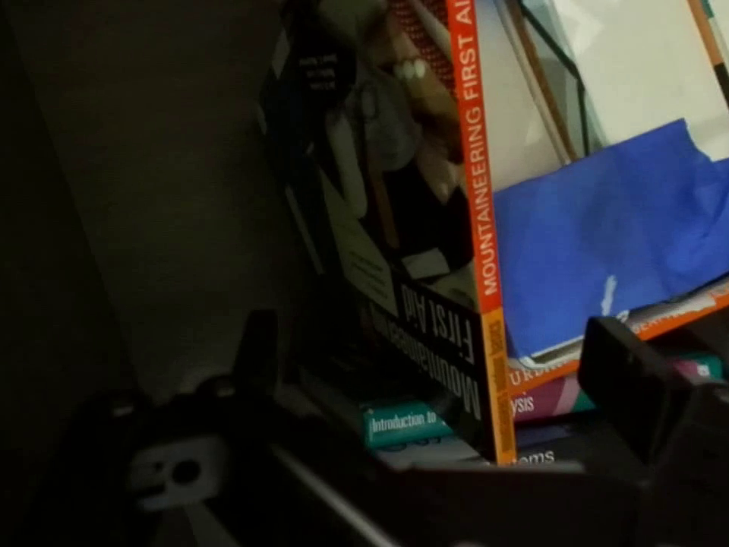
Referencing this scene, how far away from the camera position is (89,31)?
391 millimetres

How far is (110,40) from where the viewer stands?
0.40 meters

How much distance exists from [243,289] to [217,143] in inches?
4.49

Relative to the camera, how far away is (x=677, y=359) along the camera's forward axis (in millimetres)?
355

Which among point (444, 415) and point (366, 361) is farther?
point (366, 361)

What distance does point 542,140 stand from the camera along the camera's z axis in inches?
9.26

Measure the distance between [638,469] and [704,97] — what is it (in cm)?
19.6

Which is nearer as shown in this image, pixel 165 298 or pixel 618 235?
pixel 618 235

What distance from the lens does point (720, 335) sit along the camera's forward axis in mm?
362

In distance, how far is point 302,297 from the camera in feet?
1.48

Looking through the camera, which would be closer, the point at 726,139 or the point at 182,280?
the point at 726,139

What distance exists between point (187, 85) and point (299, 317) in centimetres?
19.9

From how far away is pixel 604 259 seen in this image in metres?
0.22

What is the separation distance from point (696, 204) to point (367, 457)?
207 mm

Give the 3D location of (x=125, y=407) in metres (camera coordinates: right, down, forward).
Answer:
(-0.045, 0.025, 0.101)

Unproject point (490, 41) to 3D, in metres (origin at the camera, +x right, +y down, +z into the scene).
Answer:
(0.052, -0.096, 0.234)

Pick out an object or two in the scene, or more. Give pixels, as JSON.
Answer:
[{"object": "upright books", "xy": [487, 203]}]

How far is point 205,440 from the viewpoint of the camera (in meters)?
0.11
